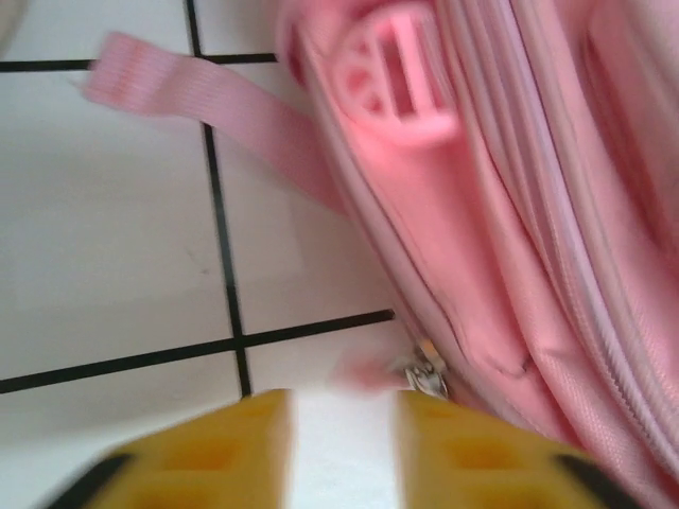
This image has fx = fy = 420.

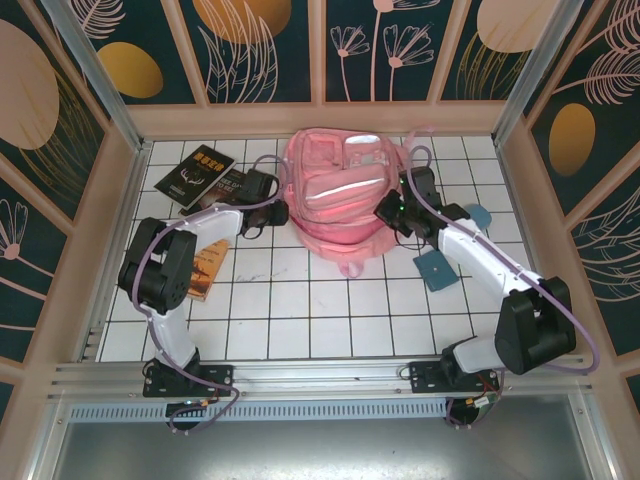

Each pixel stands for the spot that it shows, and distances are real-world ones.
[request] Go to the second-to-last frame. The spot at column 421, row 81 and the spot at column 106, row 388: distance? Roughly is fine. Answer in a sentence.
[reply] The segment joining the spot at column 421, row 81 and the spot at column 106, row 388 has a length of 13 centimeters.
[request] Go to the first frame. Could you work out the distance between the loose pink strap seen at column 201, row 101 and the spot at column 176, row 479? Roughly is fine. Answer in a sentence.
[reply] The straight-line distance between the loose pink strap seen at column 201, row 101 and the spot at column 176, row 479 is 12 centimeters.
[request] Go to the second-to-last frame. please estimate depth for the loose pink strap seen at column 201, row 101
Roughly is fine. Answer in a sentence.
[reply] Relative to the camera, the loose pink strap seen at column 201, row 101 sits at a depth of 14 centimeters.
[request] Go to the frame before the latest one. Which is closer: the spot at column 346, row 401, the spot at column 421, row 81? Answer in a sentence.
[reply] Out of the spot at column 346, row 401 and the spot at column 421, row 81, closest to the camera is the spot at column 421, row 81.
